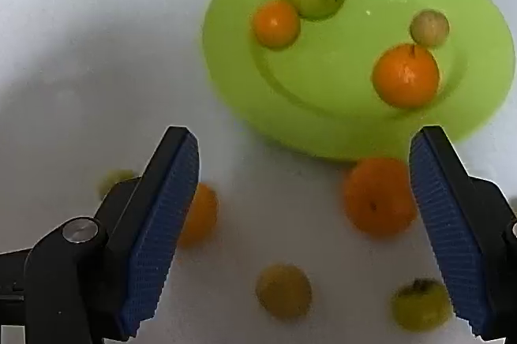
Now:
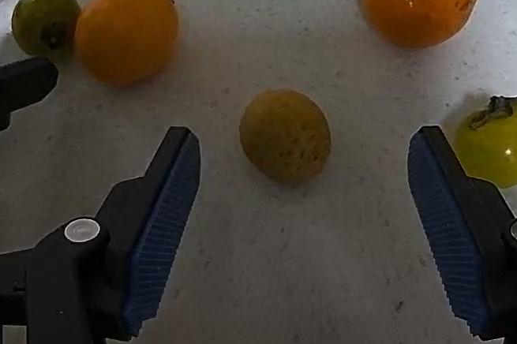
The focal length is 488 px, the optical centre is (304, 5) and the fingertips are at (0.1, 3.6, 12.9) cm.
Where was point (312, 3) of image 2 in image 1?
[308, 202]
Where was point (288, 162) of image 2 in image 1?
[283, 307]
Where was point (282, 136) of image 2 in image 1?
[280, 292]
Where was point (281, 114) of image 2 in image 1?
[280, 280]
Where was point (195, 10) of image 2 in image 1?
[225, 196]
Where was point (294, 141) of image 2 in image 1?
[288, 296]
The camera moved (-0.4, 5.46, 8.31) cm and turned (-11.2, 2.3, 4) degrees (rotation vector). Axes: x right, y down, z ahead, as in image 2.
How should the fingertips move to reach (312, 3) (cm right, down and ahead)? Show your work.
Same point in image 1: (308, 202)
Lens distortion: too large to triangulate
Estimated depth ≈ 19.1 cm
Right of the camera = (x − centre x) × depth / focal length = (312 − 304) × 19.1 / 488 = 0.3 cm
Down from the camera = (y − centre y) × depth / focal length = (3 − 5) × 19.1 / 488 = -0.1 cm
Offset = (right, down, depth) − fingertips = (0.3, -0.1, 19.1) − (0.1, 3.6, 12.9) = (0.2, -3.7, 6.2) cm
If I closed now, would that point be between the fingertips? no
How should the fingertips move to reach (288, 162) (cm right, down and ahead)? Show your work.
Same point in image 1: (283, 307)
Lens distortion: too large to triangulate
Estimated depth ≈ 13.3 cm
Right of the camera ≈ -0.4 cm
Down from the camera ≈ 4.5 cm
Offset = (right, down, depth) − fingertips = (-0.4, 4.5, 13.3) − (0.1, 3.6, 12.9) = (-0.5, 0.9, 0.4) cm
If I closed now, would that point be between the fingertips? yes
